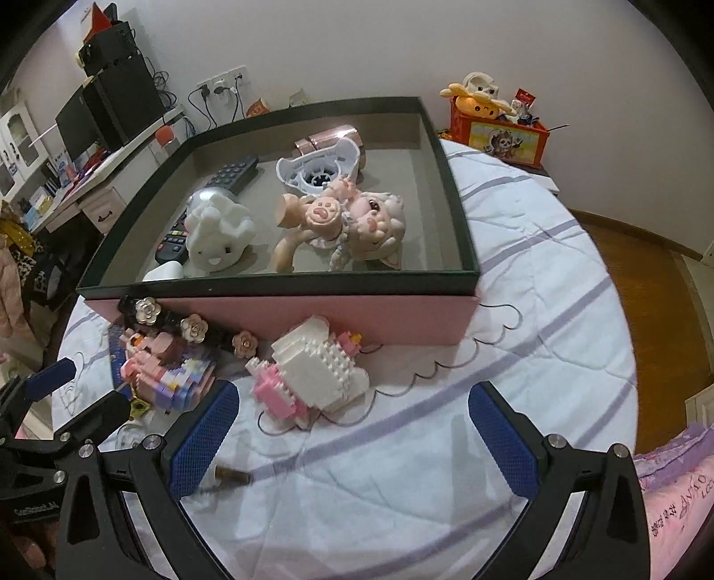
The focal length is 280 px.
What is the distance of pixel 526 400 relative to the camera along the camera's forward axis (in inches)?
4.59

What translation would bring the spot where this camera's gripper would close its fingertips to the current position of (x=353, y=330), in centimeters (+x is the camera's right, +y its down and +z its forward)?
(0.0, -2.4, 0.6)

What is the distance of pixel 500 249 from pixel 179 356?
0.214 meters

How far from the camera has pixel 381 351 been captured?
14.6 cm

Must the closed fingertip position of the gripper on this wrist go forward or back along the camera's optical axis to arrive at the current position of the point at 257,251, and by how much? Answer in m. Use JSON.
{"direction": "forward", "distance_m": 0.065}

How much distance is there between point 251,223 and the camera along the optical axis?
175 millimetres

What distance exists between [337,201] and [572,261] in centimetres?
17.6

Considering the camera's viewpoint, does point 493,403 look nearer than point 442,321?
Yes

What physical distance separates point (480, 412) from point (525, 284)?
3.90 inches

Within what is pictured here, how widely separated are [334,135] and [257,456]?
0.232m

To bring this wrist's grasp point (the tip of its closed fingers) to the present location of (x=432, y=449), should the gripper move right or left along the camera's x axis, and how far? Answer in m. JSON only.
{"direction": "right", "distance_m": 0.037}

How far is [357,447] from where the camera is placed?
12.0cm

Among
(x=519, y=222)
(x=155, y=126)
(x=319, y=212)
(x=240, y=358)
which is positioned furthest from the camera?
(x=155, y=126)

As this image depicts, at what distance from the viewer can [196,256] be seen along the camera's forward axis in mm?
167

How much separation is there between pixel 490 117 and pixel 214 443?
0.953m

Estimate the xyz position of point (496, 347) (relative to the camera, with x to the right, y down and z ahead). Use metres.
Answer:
(0.079, 0.023, 0.135)

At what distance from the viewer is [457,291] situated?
0.338 ft

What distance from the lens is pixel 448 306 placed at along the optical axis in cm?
11.1

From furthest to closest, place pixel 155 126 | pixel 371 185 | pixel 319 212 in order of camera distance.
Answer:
pixel 155 126, pixel 371 185, pixel 319 212

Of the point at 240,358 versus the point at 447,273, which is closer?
the point at 447,273

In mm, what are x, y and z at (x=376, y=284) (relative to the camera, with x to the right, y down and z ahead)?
(9, -8, 105)

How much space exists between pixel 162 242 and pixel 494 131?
92.2cm

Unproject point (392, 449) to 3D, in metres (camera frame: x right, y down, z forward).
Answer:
(0.019, 0.068, 0.117)

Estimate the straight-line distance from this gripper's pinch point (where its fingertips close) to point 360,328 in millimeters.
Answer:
26

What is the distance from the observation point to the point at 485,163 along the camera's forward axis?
0.738ft

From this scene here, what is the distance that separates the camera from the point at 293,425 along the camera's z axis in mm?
130
